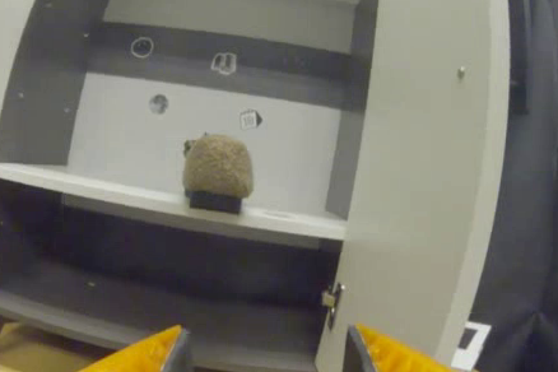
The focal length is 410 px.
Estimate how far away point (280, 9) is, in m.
0.730
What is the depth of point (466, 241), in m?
0.208
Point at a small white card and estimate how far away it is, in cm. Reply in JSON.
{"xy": [468, 345], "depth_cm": 60.3}
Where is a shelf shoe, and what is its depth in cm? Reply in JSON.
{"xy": [217, 167], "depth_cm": 39.9}
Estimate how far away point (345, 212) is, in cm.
57.4
